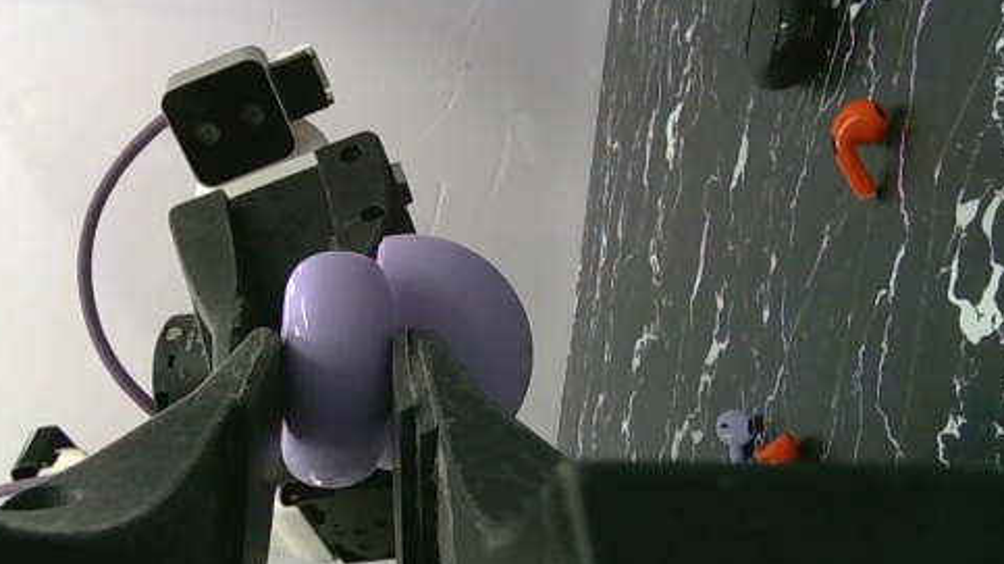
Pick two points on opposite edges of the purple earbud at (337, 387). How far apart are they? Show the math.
True size: about 4.2 cm
Edge pixels: (336, 486), (339, 253)
Size in pixels = sqrt((339 - 336)^2 + (486 - 253)^2) = 233 px
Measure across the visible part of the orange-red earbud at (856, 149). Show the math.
True size: about 2.8 cm
Edge pixels: (850, 183), (865, 100)
Size in pixels = sqrt((865 - 850)^2 + (183 - 100)^2) = 84 px
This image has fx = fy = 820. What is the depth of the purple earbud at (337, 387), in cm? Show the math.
Distance = focal length * true size / size in pixels = 820 * 4.2 / 233 = 14.8 cm
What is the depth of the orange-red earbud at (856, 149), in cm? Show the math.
Distance = focal length * true size / size in pixels = 820 * 2.8 / 84 = 27.3 cm
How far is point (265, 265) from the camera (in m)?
0.28
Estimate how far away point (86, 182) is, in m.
0.82
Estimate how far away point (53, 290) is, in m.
0.84
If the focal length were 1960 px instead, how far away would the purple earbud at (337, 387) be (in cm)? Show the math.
Distance = focal length * true size / size in pixels = 1960 * 4.2 / 233 = 35.3 cm
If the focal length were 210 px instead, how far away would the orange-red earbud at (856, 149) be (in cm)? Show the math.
Distance = focal length * true size / size in pixels = 210 * 2.8 / 84 = 7.0 cm
